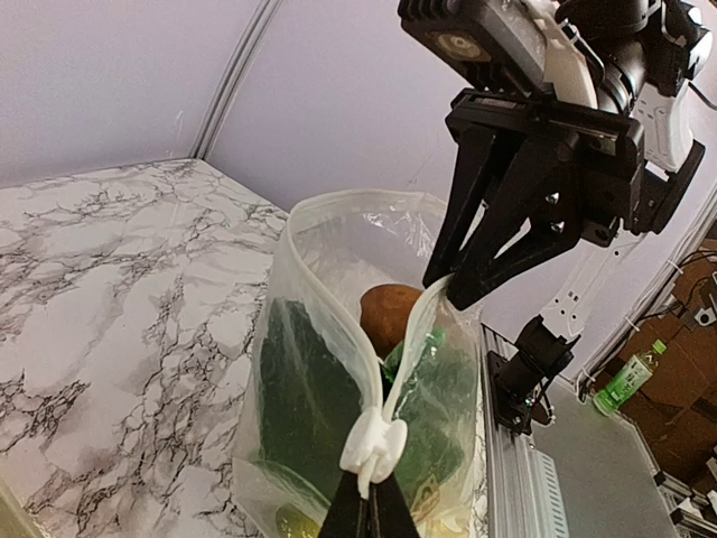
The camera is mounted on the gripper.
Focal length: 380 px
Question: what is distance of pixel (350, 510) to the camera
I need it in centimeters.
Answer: 6.7 cm

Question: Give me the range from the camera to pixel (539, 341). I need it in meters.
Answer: 0.512 m

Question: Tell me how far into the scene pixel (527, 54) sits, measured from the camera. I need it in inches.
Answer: 4.1 in

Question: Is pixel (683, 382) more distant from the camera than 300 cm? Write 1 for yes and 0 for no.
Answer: 0

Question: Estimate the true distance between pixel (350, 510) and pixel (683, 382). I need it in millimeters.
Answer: 2806 mm

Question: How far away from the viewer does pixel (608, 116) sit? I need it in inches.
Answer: 5.0 in

